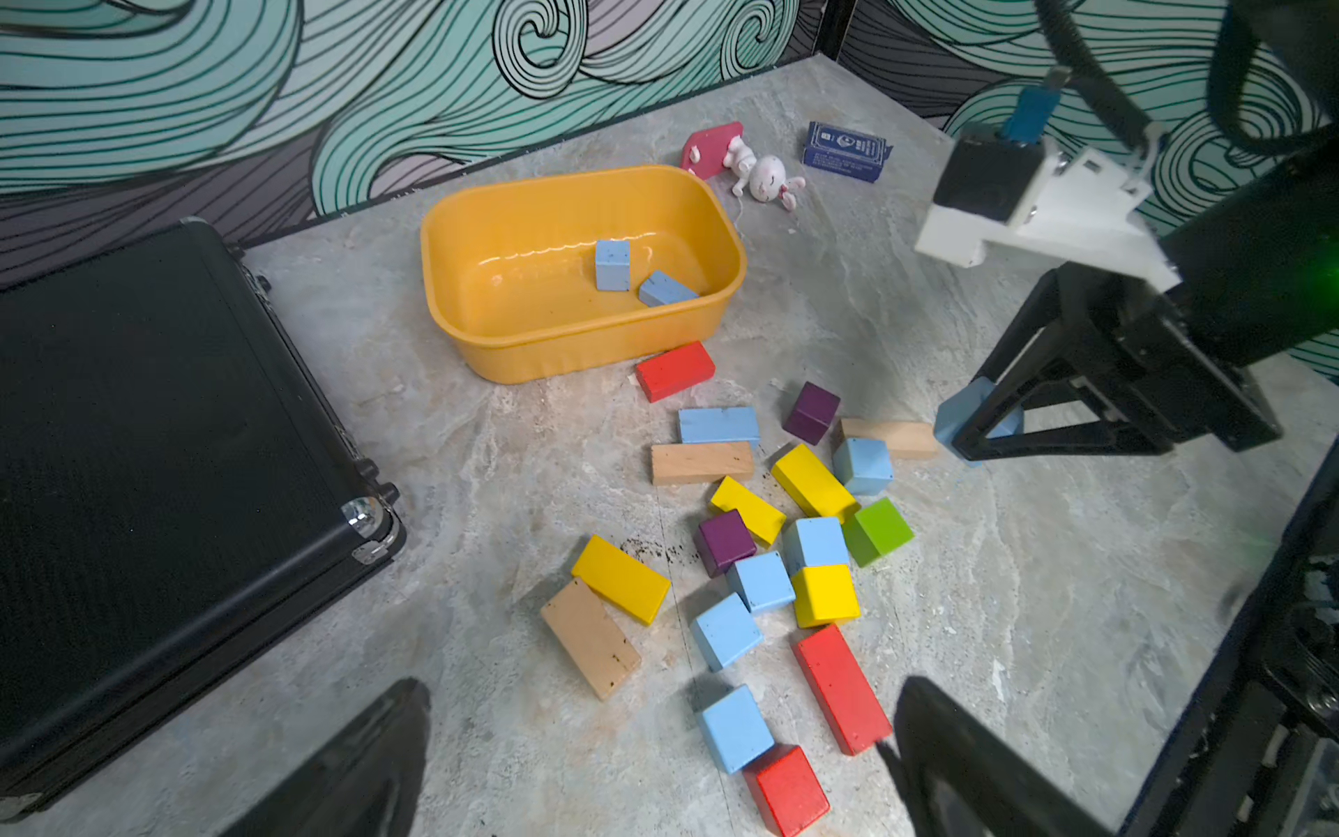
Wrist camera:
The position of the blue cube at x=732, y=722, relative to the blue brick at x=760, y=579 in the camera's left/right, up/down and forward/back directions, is 2.3 centimeters left, 6.0 centimeters down and 3.7 centimeters back.
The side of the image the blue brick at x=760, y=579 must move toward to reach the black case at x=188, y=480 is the left.
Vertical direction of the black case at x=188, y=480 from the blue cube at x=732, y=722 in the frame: up
